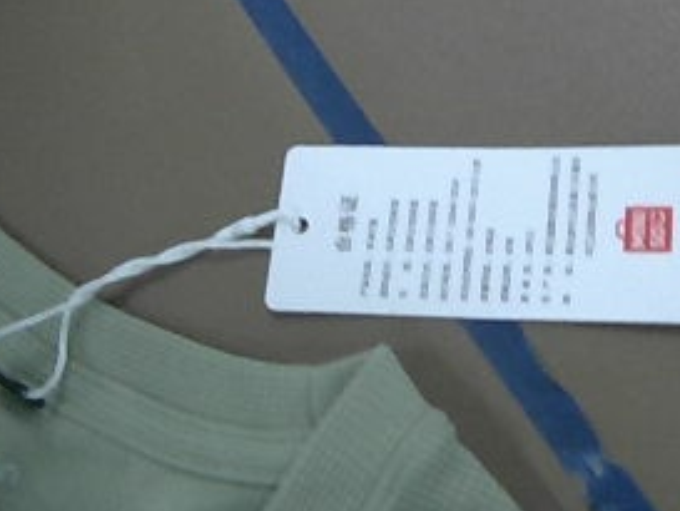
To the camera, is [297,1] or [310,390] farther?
[297,1]

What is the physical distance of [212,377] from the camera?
27.5cm

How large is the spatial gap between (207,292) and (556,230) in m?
0.085

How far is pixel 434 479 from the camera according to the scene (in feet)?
0.809

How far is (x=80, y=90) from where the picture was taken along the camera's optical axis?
313mm

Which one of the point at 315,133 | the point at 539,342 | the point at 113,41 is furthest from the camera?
the point at 113,41

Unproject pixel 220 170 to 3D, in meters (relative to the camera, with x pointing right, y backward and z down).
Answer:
(-0.029, -0.290, -0.021)

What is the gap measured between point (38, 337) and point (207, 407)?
0.050m

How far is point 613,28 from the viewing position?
262 millimetres

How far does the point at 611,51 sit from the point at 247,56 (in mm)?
94

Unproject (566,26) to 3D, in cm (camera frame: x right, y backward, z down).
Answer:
(5.4, -26.7, -5.4)

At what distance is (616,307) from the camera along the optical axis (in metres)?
0.244

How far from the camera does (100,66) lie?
0.313 meters

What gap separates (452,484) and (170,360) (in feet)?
0.248

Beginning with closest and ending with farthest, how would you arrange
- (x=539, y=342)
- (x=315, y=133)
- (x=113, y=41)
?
1. (x=539, y=342)
2. (x=315, y=133)
3. (x=113, y=41)

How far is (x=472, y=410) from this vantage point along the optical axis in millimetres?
251

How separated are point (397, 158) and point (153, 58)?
77 mm

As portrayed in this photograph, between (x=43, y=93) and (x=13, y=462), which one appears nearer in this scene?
(x=13, y=462)

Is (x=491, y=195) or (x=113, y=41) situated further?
(x=113, y=41)

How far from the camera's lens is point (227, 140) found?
0.292 metres

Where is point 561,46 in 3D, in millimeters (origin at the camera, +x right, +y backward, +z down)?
(52, -266, -49)

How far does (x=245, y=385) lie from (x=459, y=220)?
0.201ft

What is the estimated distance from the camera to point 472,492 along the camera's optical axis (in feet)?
0.797
